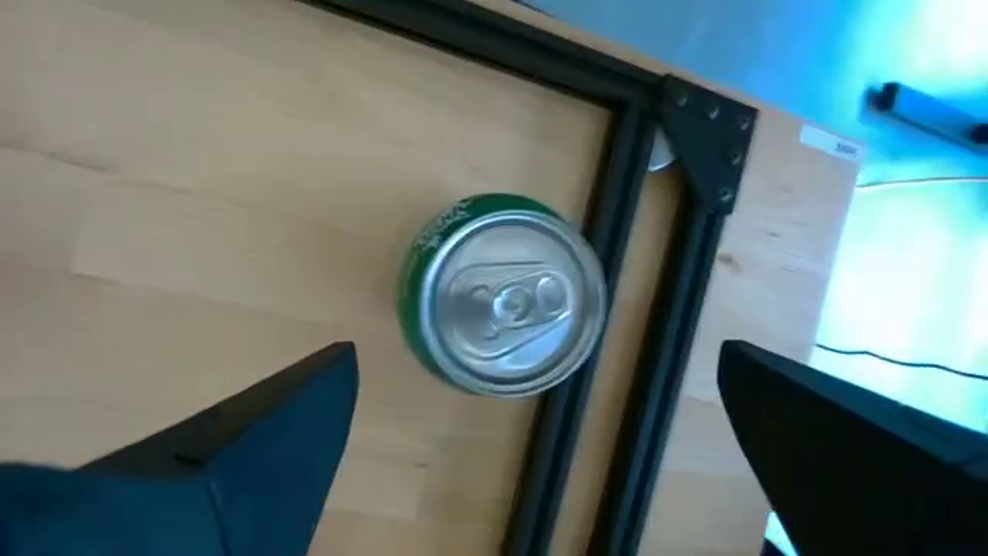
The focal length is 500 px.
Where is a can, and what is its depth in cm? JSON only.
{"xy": [502, 292], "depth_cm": 14.5}
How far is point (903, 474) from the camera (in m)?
0.064
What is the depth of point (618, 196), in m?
0.273
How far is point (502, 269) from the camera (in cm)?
14.5
